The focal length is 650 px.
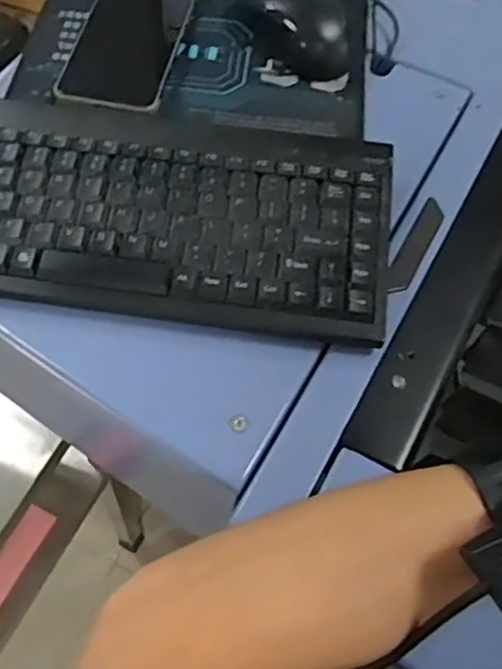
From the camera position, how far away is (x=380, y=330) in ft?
1.242

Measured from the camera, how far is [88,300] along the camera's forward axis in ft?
1.230

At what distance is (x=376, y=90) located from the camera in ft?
1.668

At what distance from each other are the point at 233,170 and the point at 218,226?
45 millimetres

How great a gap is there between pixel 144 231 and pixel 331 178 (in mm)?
124

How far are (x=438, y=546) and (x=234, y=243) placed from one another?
0.669 ft

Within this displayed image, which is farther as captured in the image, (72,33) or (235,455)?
(72,33)

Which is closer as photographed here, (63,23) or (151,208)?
(151,208)

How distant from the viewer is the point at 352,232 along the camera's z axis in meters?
0.401

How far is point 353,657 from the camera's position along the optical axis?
259 millimetres

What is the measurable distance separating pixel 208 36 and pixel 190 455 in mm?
343

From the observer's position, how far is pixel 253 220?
1.316ft

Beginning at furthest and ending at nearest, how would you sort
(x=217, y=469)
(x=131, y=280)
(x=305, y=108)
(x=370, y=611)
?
(x=305, y=108) → (x=131, y=280) → (x=217, y=469) → (x=370, y=611)

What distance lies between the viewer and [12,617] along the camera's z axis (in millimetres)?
750

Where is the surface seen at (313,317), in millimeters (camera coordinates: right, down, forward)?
(35, -9, 376)

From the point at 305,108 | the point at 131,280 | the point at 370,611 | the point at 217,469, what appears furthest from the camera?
the point at 305,108

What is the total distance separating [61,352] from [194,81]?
0.804 ft

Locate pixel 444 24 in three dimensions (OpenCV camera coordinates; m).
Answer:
(0.152, -0.245, 0.547)

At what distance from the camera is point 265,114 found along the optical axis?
48.7cm

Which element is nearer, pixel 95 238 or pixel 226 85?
pixel 95 238

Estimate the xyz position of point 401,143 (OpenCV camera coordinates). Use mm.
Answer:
(105, -134, 479)

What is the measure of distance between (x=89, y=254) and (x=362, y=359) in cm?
17.2

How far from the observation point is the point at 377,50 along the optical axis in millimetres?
532
